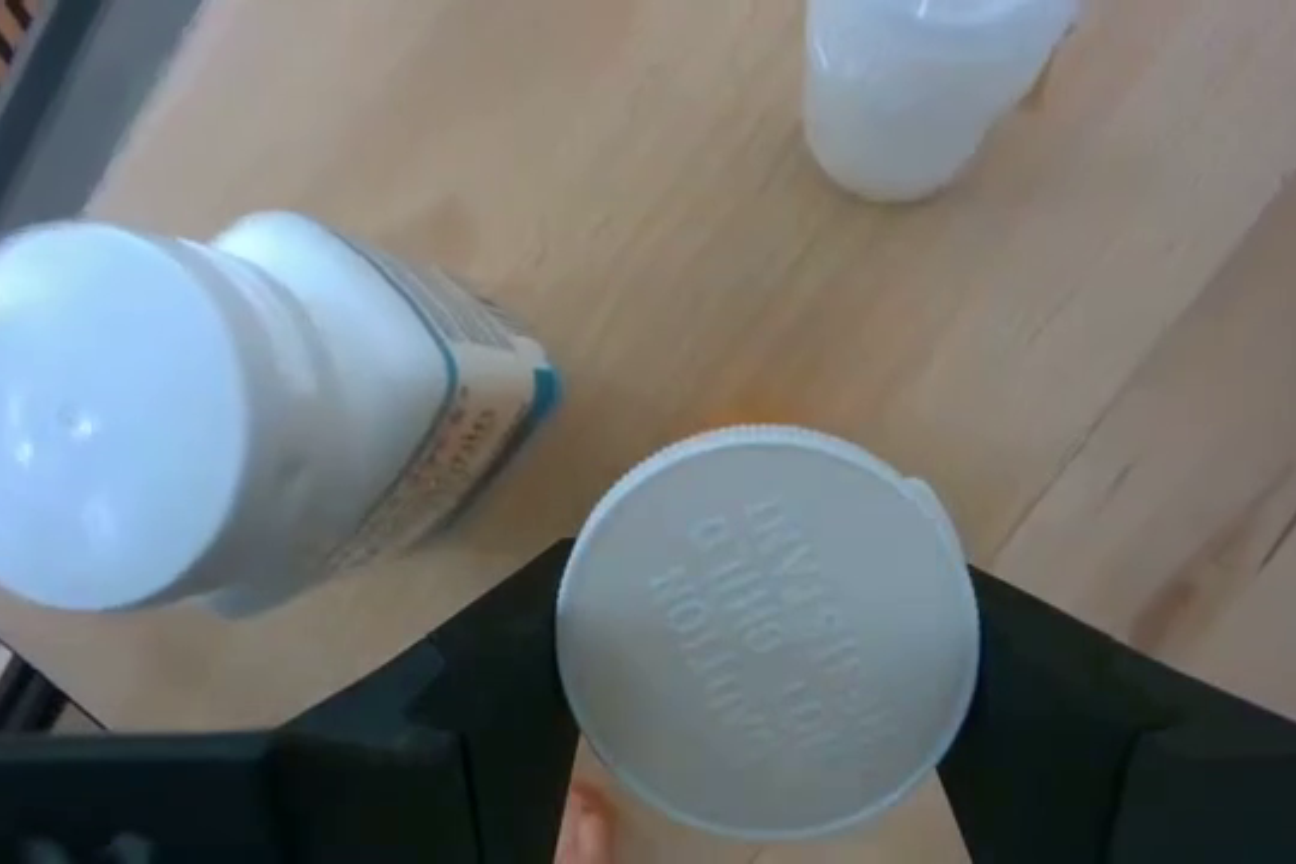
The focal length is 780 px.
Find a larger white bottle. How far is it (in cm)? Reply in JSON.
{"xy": [164, 421], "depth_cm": 7.4}
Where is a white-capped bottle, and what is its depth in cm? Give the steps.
Position in the image: (766, 630)
Endpoints: (558, 632), (978, 632)
Apparent span = 978 - 558 = 420 px
Actual span ≈ 4.4 cm
Depth = focal length × actual span / apparent span = 780 × 4.4 / 420 = 8.2 cm
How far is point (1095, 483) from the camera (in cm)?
27.8
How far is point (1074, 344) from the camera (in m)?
0.141
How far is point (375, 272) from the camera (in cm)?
10.4
